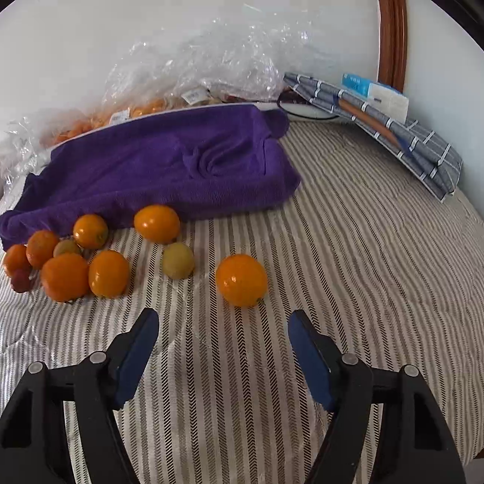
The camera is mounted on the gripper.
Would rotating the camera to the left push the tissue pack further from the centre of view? yes
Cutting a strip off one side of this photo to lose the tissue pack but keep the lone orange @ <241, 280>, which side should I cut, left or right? right
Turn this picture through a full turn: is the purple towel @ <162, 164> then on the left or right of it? left
